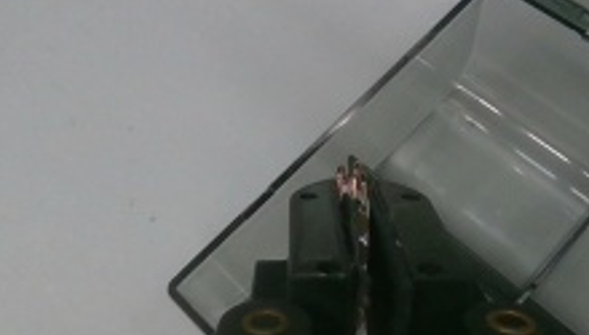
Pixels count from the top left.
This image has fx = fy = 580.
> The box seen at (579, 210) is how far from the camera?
~0.178 meters
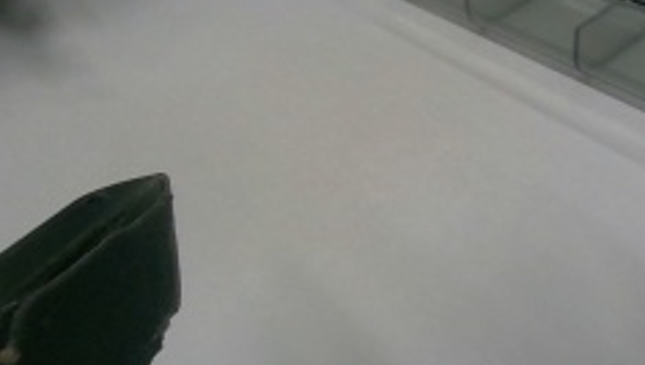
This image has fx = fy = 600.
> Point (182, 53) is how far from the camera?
~0.307 meters
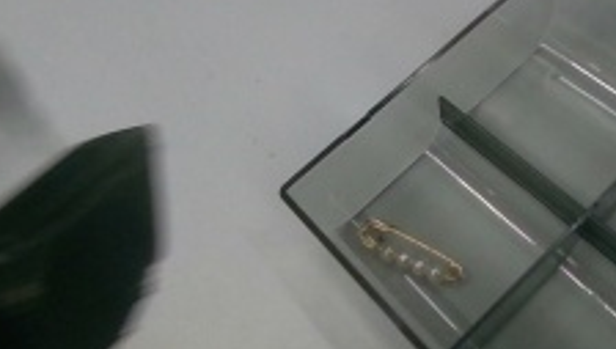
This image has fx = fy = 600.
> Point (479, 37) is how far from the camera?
~0.186 meters
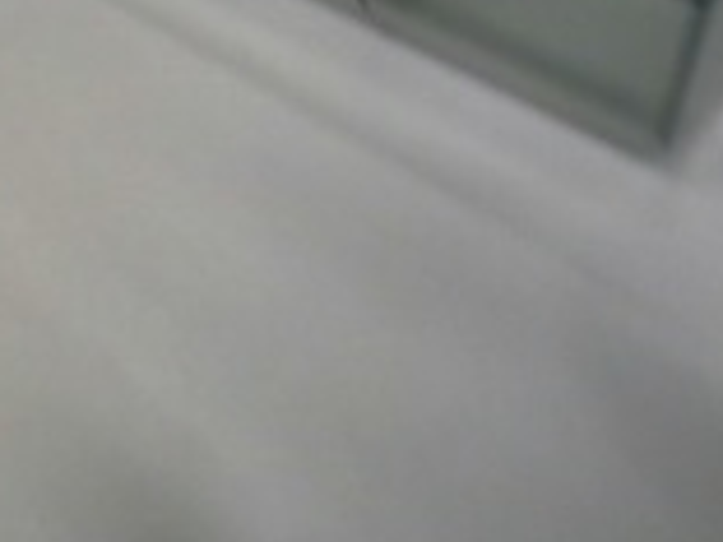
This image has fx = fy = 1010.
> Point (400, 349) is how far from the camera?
~0.171 meters
